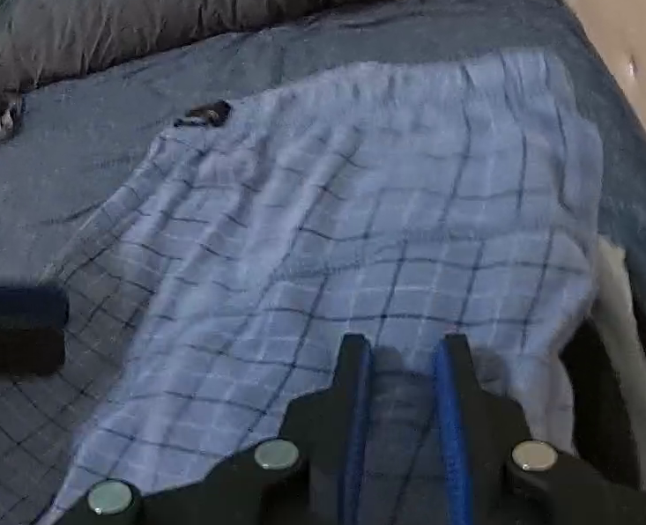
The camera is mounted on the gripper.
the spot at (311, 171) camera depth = 18.0 cm.
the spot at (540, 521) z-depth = 6.9 cm.
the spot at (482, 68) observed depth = 18.1 cm.
